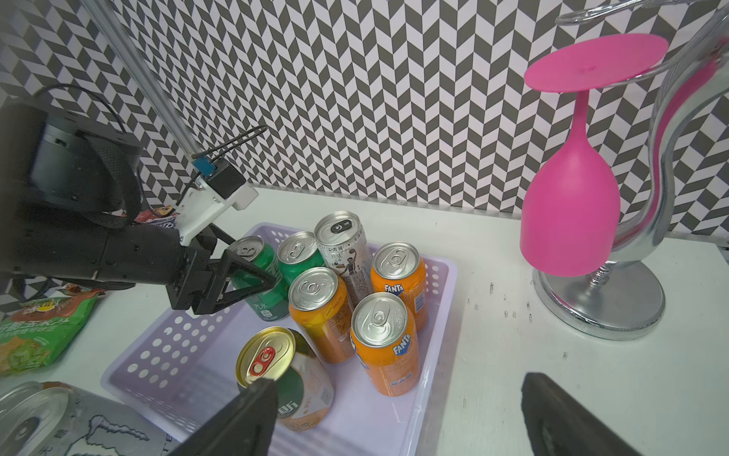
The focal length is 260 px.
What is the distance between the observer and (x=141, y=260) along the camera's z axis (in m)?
0.235

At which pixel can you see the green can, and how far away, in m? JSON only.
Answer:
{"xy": [272, 304], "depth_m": 0.364}

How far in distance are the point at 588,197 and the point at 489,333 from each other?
0.201 m

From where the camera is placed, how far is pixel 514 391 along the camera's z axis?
0.291m

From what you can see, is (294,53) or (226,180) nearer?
(226,180)

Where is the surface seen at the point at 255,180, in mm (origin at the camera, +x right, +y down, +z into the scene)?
(-358, -150, 704)

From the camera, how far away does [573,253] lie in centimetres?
23.4

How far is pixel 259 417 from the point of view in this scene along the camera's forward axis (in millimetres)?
81

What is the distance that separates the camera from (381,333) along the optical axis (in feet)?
0.761

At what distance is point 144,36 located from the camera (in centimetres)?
53.9

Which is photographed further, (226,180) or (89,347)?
(89,347)

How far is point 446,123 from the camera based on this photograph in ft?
1.457

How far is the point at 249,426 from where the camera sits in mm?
76

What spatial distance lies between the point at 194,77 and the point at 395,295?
0.653 meters

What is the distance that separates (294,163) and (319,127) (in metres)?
0.125

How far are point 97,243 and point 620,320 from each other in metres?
0.542

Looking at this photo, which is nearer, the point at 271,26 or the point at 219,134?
the point at 271,26

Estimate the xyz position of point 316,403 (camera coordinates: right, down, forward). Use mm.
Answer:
(-71, 161, 267)
